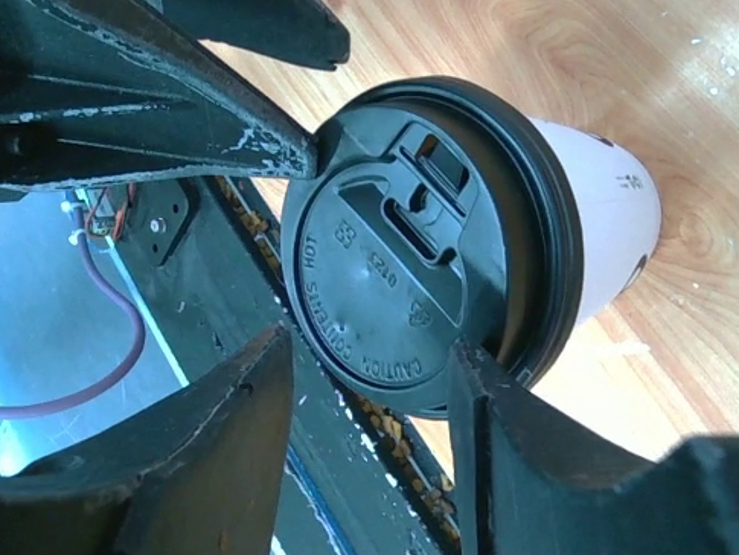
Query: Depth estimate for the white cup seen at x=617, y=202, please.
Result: The depth is 19.5 cm.
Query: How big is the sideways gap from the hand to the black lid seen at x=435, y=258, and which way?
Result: Around 1.5 cm to the right.
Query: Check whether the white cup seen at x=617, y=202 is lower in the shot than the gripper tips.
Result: No.
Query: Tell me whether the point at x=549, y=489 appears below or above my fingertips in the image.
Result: In the image, the point at x=549, y=489 is below the fingertips.
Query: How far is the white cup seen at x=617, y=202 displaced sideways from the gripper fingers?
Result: It's 7.2 cm to the right.
